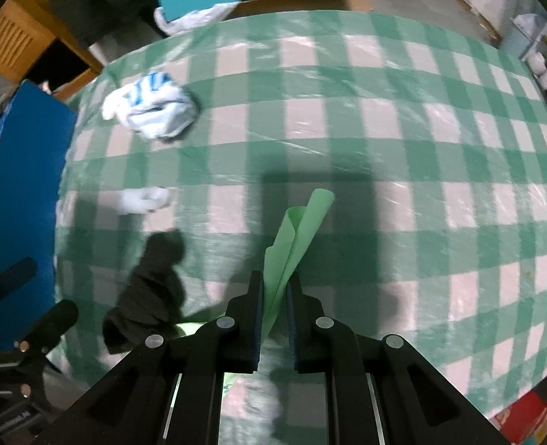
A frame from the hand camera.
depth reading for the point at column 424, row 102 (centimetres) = 14.4
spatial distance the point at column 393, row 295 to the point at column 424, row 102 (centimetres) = 15.8
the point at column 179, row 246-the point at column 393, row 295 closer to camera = point at column 393, row 295
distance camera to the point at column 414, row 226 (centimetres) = 14.0
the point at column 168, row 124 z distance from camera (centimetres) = 14.8
